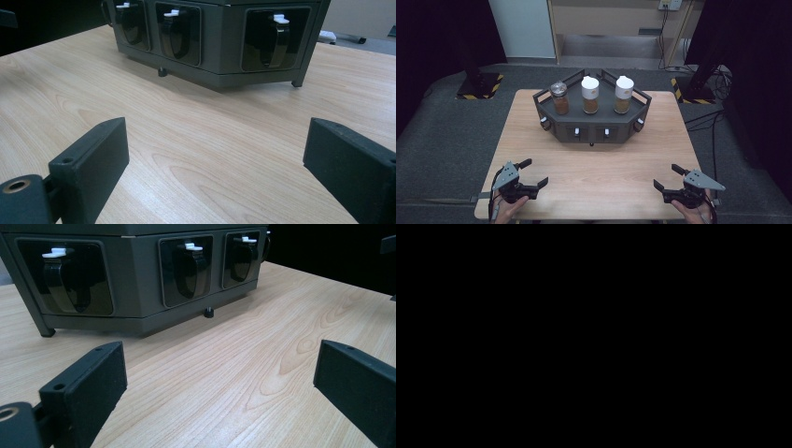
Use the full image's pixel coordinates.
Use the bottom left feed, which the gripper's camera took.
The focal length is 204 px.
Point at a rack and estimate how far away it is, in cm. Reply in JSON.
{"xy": [140, 275], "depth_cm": 18.5}
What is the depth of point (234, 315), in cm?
29.6
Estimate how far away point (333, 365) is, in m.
0.084
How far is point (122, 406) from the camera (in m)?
0.156
